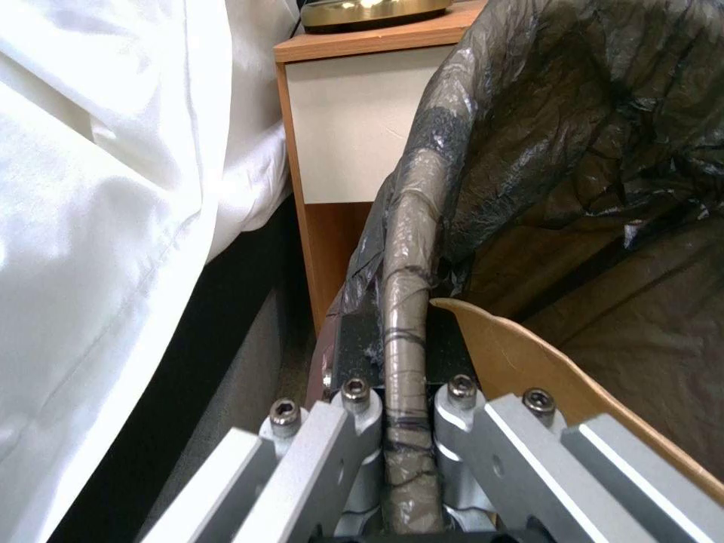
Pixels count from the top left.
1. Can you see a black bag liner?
Yes
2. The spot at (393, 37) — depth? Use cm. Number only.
43.1
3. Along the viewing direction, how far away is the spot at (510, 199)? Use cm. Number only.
18.6
